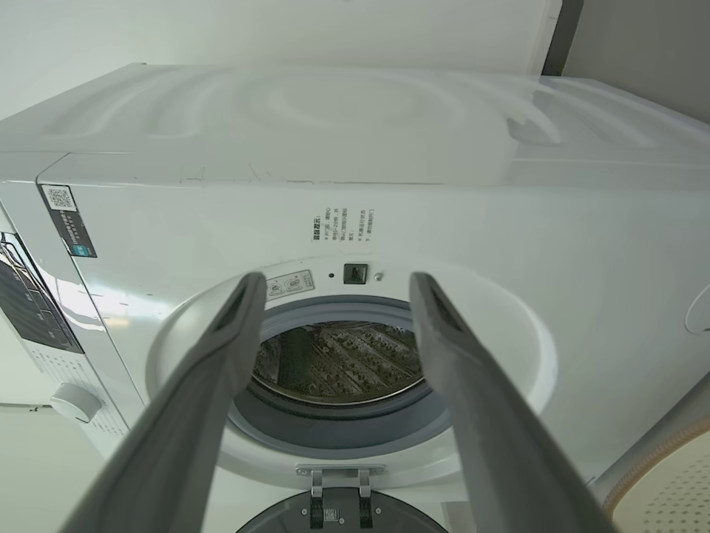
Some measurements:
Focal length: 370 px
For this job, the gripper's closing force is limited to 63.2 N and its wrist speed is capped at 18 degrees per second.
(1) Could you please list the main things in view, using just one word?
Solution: Washer
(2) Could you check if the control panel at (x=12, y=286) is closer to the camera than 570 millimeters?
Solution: Yes
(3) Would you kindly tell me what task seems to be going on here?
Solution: The gripper seems to be approaching the open washing machine, perhaps to load or unload it.
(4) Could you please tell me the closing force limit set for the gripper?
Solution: The gripper's closing force is limited to 63.2 N.
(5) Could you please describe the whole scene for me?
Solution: A white front-loading appliance fills most of the view and appears turned sideways, with its round door open to show a metal drum. Two grey gripper fingers reach in from the bottom edge. Part of a tan-rimmed, pale object with small holes is visible at the lower right.
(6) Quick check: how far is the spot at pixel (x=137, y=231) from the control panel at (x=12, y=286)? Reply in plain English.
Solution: About 157 millimeters, straight-line.
